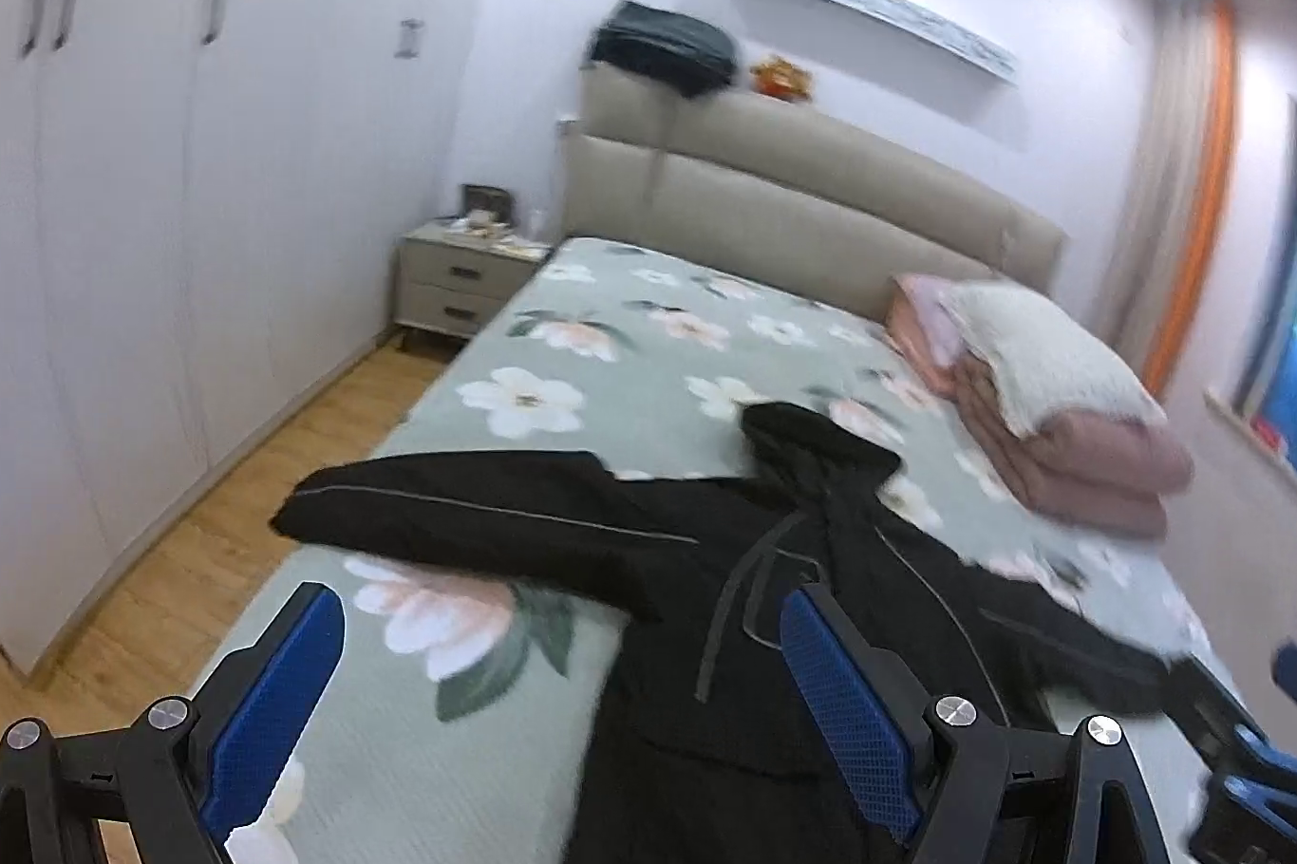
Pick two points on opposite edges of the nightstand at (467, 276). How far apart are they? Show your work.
Actual size ≈ 35.3 cm
Edge pixels: (453, 336), (477, 236)
Size in the image = sqrt((477 - 453)^2 + (336 - 236)^2) = 103 px
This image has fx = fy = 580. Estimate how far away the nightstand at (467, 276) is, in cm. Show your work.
Distance = focal length * actual size / size in the image = 580 * 35.3 / 103 = 198.8 cm
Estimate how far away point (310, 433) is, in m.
1.542
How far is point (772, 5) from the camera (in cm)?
159.3
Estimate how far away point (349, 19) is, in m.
1.160
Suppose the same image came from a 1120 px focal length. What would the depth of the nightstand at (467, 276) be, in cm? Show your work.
Distance = focal length * actual size / size in the image = 1120 * 35.3 / 103 = 383.8 cm
